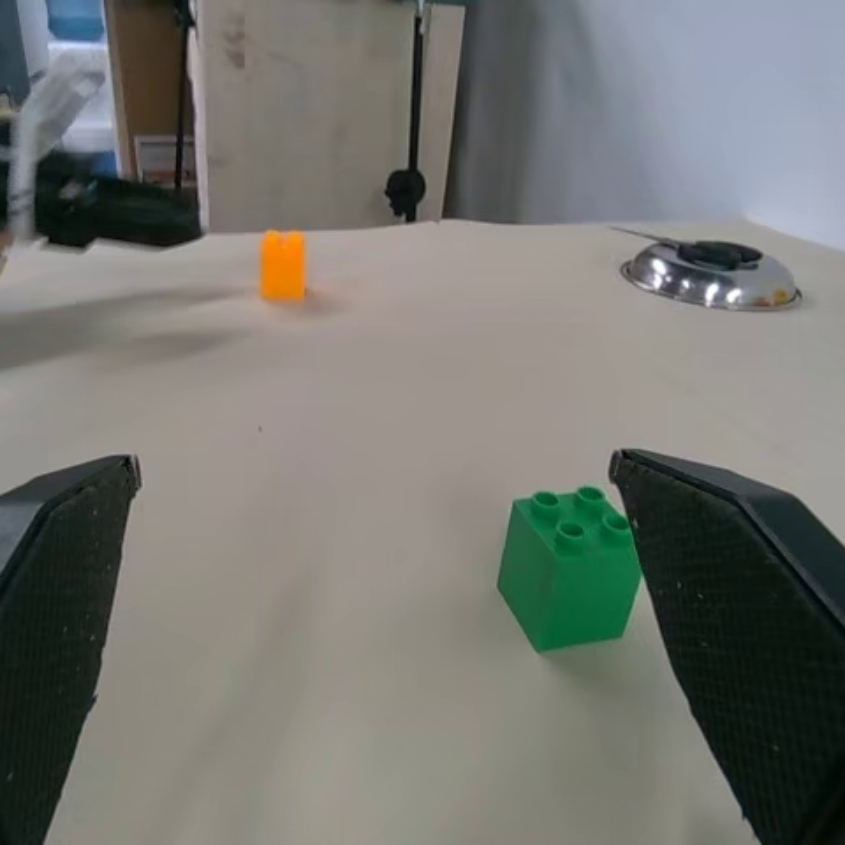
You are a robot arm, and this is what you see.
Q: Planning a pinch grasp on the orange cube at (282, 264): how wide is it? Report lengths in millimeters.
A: Around 32mm, I'd say.
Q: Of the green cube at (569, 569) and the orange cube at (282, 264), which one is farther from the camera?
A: The orange cube is further.
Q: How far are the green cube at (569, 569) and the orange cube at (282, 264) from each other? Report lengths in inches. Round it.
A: Around 13in, point to point.
